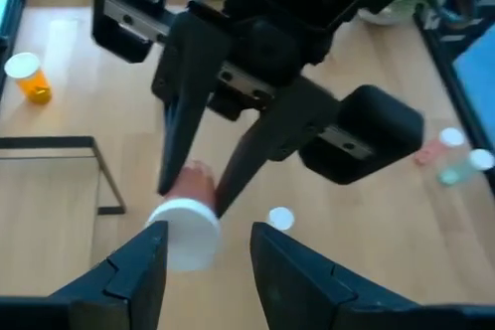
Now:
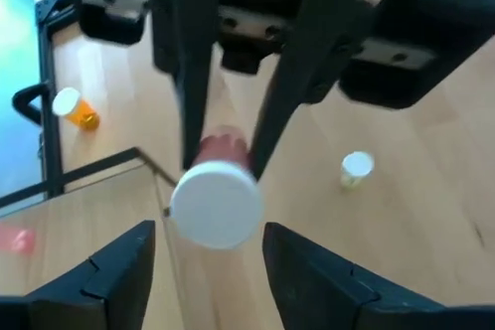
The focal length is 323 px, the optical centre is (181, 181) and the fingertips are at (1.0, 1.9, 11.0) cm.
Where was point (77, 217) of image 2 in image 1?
out of view
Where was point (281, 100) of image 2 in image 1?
[254, 152]
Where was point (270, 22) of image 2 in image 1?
[259, 85]
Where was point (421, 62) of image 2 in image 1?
[363, 155]
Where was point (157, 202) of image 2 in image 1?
[95, 197]
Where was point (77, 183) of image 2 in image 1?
[6, 152]
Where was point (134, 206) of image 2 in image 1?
[69, 194]
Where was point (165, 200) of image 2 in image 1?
[102, 198]
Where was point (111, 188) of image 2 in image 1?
[48, 169]
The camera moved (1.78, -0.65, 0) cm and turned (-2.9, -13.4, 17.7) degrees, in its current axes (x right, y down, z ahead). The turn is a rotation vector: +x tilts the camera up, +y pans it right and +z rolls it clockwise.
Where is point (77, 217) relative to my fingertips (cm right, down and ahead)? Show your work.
Match in image 1: out of view, so can't triangulate
Depth by eye ≈ 31.6 cm
Right of the camera = (x - centre x) · depth / focal length = (77 - 181) · 31.6 / 323 = -10.2 cm
Down from the camera = (y - centre y) · depth / focal length = (217 - 181) · 31.6 / 323 = 3.5 cm
Offset = (right, down, depth) - fingertips = (-10.2, 3.5, 31.6) - (1.0, 1.9, 11.0) = (-11.2, 1.6, 20.6) cm
Would closing now pinch that exact spot? no
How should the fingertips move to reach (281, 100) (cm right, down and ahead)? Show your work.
Match in image 1: (254, 152)
Lens distortion: small
With the camera's turn undone = (254, 152) rotated by (2.9, 13.4, -17.7) degrees = (323, 97)
Parallax in x = 323 - 281 = 42 px
Pixels from centre = 323 - 181 = 142 px
Depth = (focal length · move right - pixels from centre · move ahead) / parallax = (323 · 1.78 - 142 · 0) / 42 = (574.94 - 0) / 42 = 574.94 / 42 = 13.7 cm
Right of the camera = (x - centre x) · depth / focal length = (281 - 181) · 13.7 / 323 = 4.2 cm
Down from the camera = (y - centre y) · depth / focal length = (100 - 181) · 13.7 / 323 = -3.4 cm
Offset = (right, down, depth) - fingertips = (4.2, -3.4, 13.7) - (1.0, 1.9, 11.0) = (3.2, -5.3, 2.7) cm
Would closing now pinch that exact spot? no
